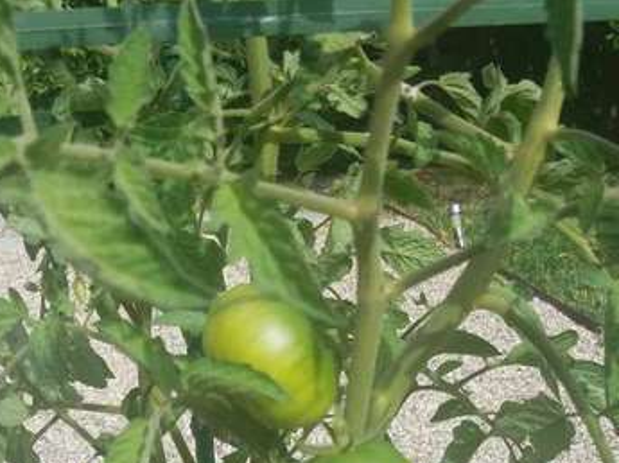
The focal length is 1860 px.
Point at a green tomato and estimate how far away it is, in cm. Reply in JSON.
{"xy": [273, 356], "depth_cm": 90.9}
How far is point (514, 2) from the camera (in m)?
1.029
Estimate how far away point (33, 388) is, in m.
1.152
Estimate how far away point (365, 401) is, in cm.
100.7
